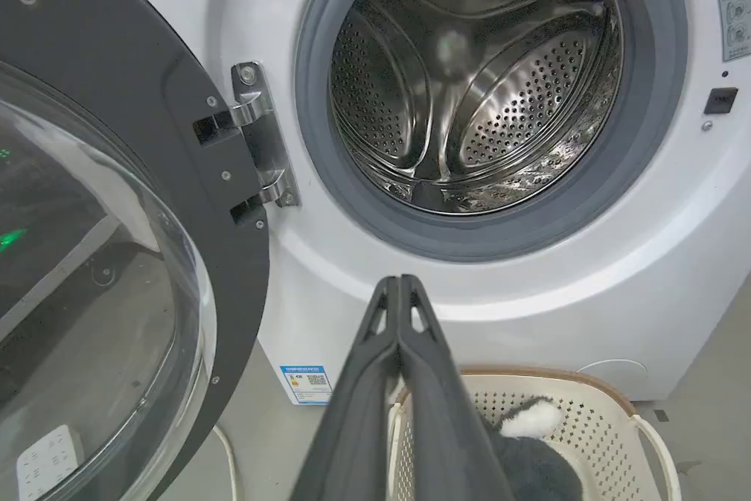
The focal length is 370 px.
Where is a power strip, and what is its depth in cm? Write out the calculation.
Location: (52, 458)
Endpoints: (30, 446), (58, 483)
Size in pixels = √((58 − 30)² + (483 − 446)²) = 46 px
Actual size ≈ 3.8 cm
Depth = focal length × actual size ÷ size in pixels = 370 × 3.8 ÷ 46 = 30.6 cm
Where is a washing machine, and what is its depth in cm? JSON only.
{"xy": [211, 158], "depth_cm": 30.2}
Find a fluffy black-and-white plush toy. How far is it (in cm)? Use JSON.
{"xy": [538, 470], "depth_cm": 43.2}
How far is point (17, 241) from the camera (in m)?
0.230
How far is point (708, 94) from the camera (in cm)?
31.8
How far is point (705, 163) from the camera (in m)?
0.354
